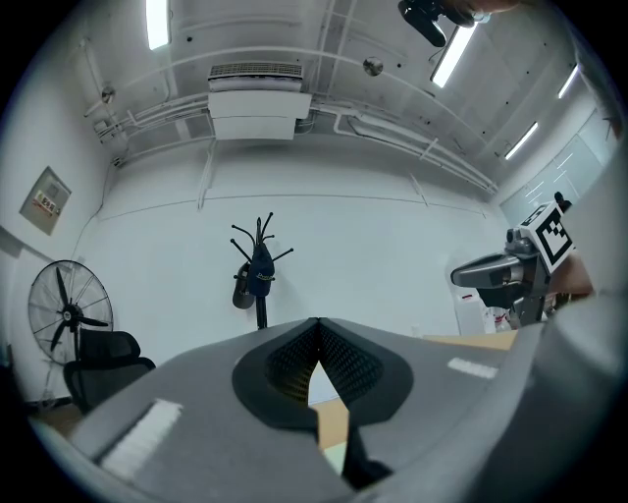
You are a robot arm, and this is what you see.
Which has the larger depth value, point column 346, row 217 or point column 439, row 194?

Point column 439, row 194 is further.

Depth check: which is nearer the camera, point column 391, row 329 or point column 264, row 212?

Point column 391, row 329 is nearer the lens.

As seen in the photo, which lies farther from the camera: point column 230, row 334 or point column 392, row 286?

Point column 392, row 286 is further away.

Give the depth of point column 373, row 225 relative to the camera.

I'd estimate 1.307 m.

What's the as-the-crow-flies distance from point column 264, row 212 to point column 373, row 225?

Just about 0.960 m.

